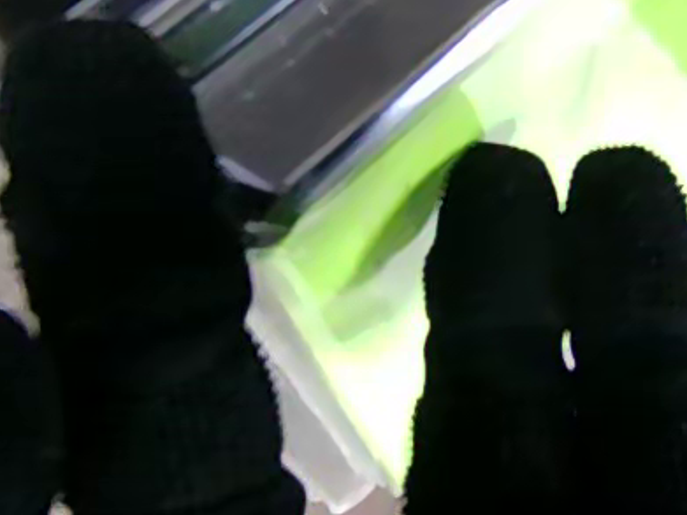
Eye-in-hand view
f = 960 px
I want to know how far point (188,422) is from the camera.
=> Roughly 0.077 m
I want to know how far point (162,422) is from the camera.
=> Roughly 0.076 m
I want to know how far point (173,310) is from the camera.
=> Roughly 0.075 m
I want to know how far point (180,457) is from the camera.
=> Roughly 0.077 m
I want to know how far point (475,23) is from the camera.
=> Roughly 0.130 m
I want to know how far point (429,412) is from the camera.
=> Roughly 0.105 m
